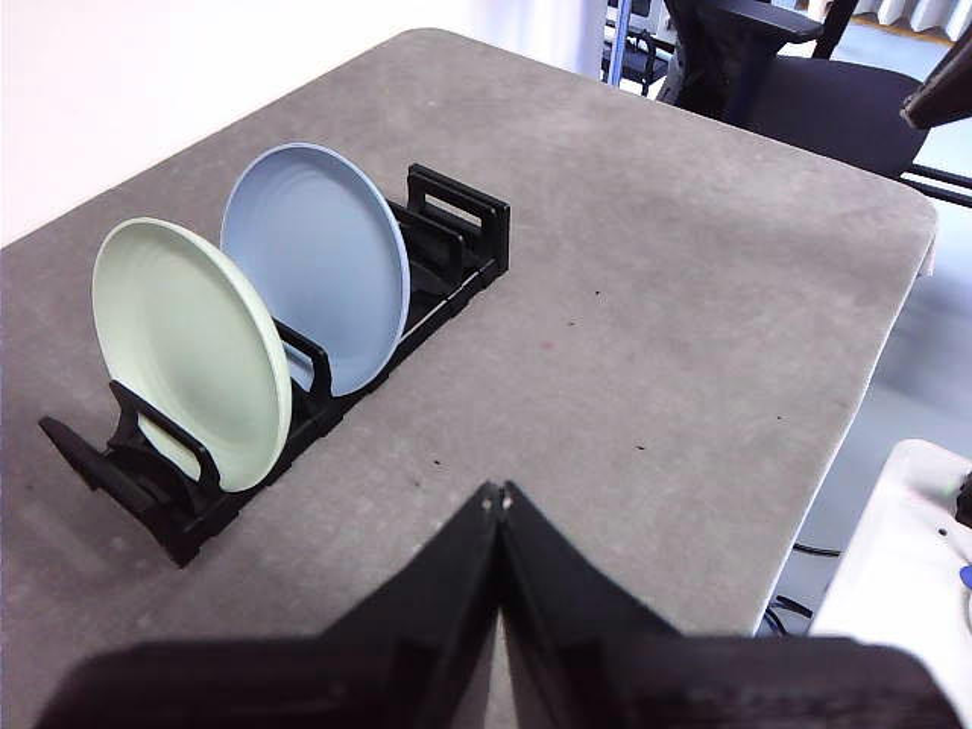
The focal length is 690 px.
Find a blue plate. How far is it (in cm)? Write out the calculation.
Position in the image: (321, 266)
Edge pixels: (254, 160), (395, 342)
Size in the image = √((395 - 254)² + (342 - 160)²) = 230 px
Actual size ≈ 18.4 cm
Depth = focal length × actual size / size in the image = 690 × 18.4 / 230 = 55.2 cm
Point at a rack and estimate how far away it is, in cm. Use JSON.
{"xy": [169, 492], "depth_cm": 49.7}
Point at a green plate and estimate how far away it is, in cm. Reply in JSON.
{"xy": [190, 350], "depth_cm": 51.2}
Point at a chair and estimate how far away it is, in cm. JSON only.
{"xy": [805, 91], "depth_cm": 154.7}
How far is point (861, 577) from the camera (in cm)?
49.2
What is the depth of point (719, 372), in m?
0.610
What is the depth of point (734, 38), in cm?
133.2
